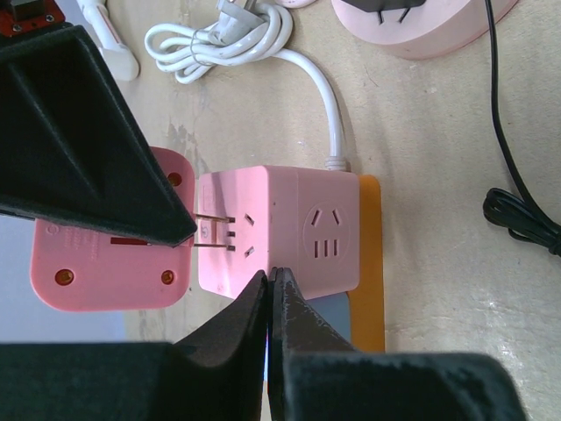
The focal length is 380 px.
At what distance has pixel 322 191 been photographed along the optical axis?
168 mm

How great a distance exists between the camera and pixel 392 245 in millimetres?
210

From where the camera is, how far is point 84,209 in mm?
130

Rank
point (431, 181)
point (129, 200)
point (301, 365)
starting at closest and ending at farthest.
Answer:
1. point (301, 365)
2. point (129, 200)
3. point (431, 181)

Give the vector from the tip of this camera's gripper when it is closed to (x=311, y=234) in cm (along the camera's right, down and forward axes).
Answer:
(1.5, -1.5, 1.6)

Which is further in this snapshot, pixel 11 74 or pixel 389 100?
pixel 389 100

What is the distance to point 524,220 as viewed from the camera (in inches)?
5.66

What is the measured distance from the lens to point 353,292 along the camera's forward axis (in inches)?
7.54

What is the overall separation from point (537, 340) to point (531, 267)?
1.25 inches

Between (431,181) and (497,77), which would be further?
(431,181)

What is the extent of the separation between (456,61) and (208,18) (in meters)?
0.258

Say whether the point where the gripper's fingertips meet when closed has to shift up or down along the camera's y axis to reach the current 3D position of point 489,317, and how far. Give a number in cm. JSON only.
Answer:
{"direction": "down", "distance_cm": 2.4}

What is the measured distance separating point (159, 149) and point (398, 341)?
0.530 ft

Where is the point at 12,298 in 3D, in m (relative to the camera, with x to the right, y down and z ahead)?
(-0.384, 0.126, 0.550)

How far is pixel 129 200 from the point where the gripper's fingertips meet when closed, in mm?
61

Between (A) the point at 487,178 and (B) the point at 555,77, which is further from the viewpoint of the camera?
(A) the point at 487,178

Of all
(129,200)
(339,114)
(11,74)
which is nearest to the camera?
(11,74)

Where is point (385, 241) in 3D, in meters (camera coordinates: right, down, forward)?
(0.060, 0.018, 0.214)

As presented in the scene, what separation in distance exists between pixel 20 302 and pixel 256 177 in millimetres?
561

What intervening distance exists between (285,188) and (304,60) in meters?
0.133

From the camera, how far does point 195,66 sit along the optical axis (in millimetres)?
347

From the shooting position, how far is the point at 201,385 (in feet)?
0.136

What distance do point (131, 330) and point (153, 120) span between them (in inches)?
12.40

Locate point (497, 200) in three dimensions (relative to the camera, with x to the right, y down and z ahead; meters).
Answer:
(0.088, -0.004, 0.147)

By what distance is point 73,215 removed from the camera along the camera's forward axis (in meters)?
0.127

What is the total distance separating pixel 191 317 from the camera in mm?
409

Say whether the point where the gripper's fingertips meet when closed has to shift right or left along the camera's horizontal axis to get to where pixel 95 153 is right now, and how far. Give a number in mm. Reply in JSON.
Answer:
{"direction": "left", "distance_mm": 61}
